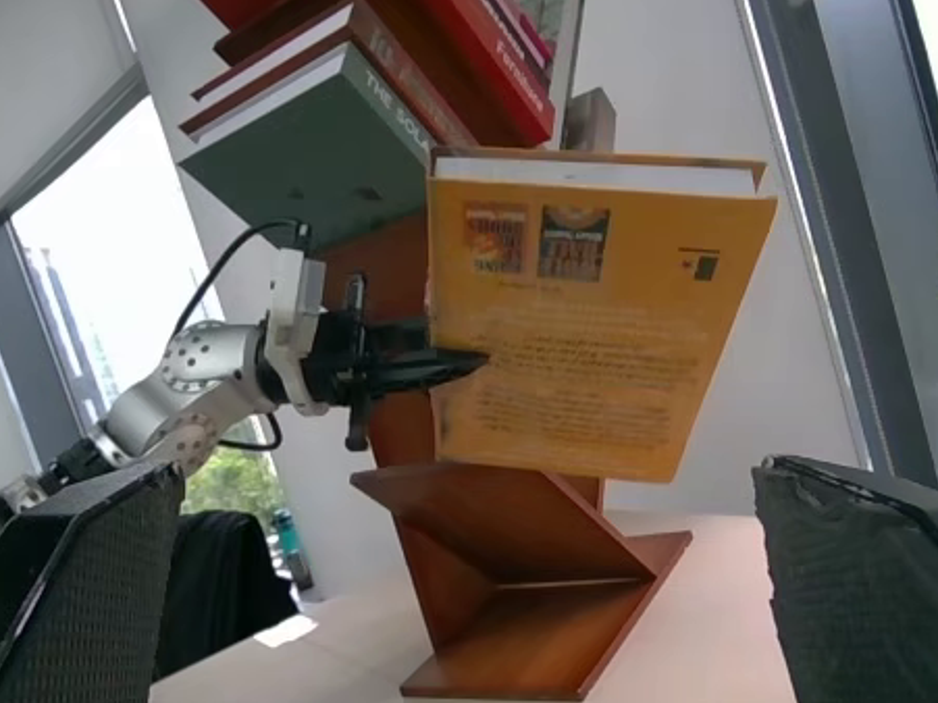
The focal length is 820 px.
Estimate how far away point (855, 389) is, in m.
0.880
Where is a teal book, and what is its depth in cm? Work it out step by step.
Position in the image: (327, 148)
Edges: (266, 87), (358, 233)
Span in pixels = √((358 − 266)² + (233 − 87)²) = 173 px
Real span ≈ 11.7 cm
Depth = focal length × real span / span in pixels = 820 × 11.7 / 173 = 55.5 cm
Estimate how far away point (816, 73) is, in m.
0.874
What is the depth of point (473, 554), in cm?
72.4
